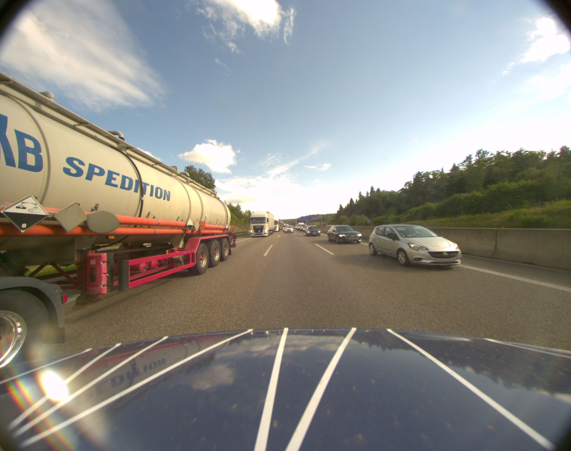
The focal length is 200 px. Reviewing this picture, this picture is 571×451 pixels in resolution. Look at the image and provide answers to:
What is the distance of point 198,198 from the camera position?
7.30 meters

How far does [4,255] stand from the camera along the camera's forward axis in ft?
8.17

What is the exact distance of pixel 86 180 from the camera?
307 cm

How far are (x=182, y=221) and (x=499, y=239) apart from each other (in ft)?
37.4

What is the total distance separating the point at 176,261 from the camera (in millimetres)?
5088

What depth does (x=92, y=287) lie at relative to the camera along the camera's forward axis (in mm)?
3206

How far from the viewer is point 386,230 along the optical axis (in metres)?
8.43

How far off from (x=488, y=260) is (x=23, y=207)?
12.6m

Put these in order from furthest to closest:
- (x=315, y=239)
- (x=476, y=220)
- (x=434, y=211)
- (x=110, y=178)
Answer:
(x=434, y=211) > (x=476, y=220) > (x=315, y=239) > (x=110, y=178)

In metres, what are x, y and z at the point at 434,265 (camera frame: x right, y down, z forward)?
(4.59, 1.18, 6.24)

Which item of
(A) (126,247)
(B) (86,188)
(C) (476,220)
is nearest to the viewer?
(B) (86,188)

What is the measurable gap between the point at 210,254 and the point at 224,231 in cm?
203

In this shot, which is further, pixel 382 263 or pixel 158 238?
pixel 382 263

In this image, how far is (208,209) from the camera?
7890mm

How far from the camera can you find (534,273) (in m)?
5.92

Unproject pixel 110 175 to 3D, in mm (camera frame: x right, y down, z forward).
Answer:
(-3151, -933, 3586)

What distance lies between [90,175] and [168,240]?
2.75 metres

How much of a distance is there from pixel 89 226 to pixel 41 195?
58cm

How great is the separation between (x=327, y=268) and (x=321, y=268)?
21 centimetres

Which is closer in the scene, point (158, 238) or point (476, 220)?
point (158, 238)

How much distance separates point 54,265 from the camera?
3.36 meters

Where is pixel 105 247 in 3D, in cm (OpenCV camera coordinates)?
(-357, 38, 395)

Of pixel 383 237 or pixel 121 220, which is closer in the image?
pixel 121 220
